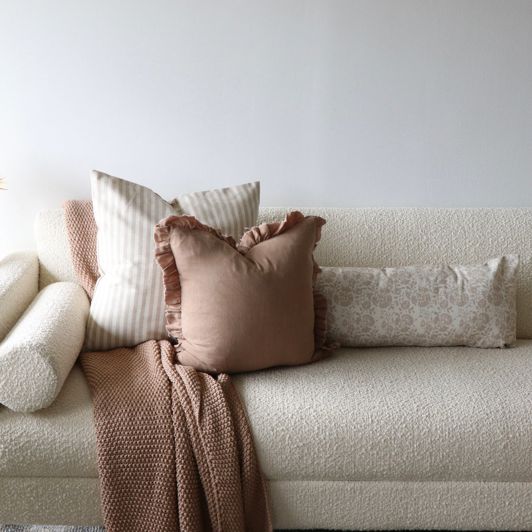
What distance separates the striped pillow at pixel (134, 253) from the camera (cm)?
251.5
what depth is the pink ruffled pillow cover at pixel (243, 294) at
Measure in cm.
233.2
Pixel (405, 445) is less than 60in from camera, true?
no
